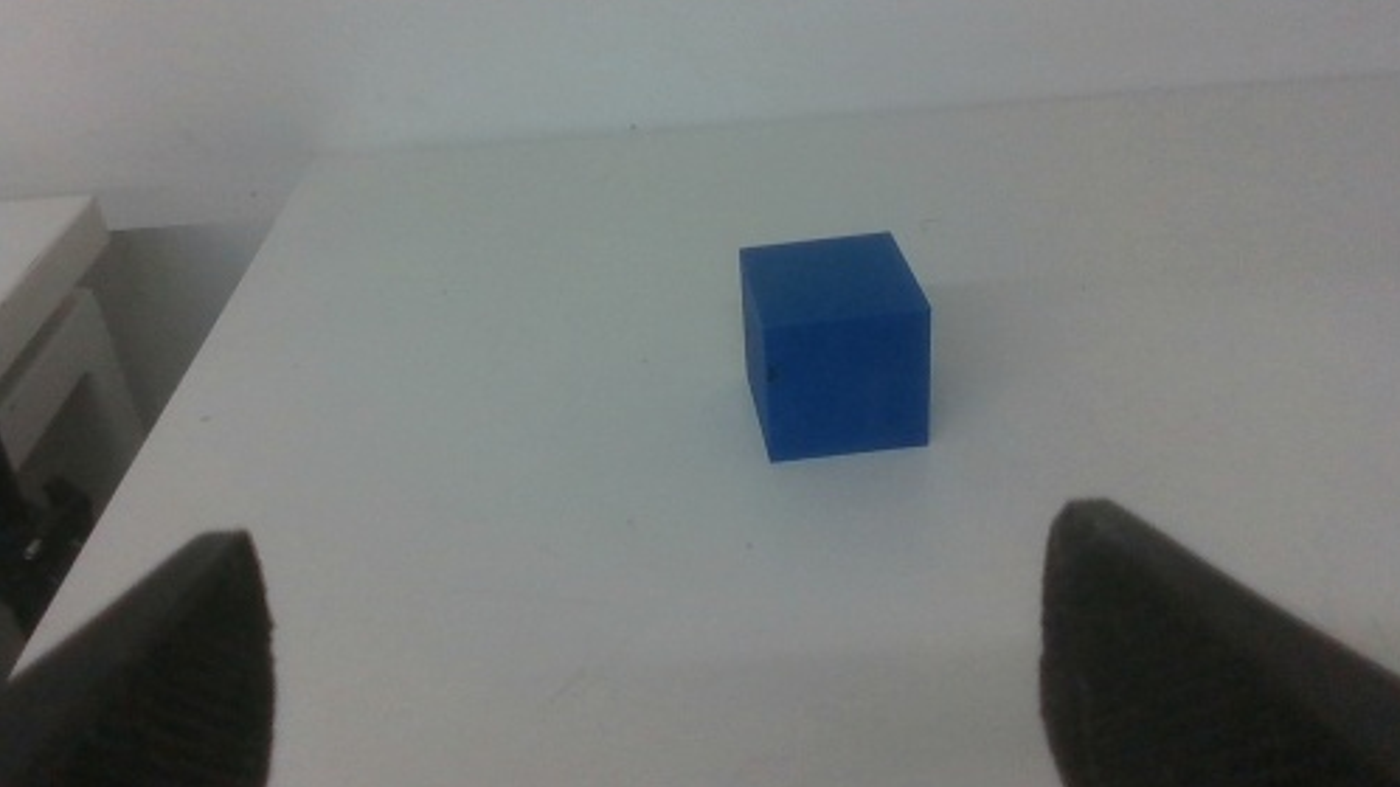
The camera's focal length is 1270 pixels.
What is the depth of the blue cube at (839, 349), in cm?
39.9
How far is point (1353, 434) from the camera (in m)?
0.381
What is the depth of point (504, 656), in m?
0.342
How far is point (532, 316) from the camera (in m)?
0.501
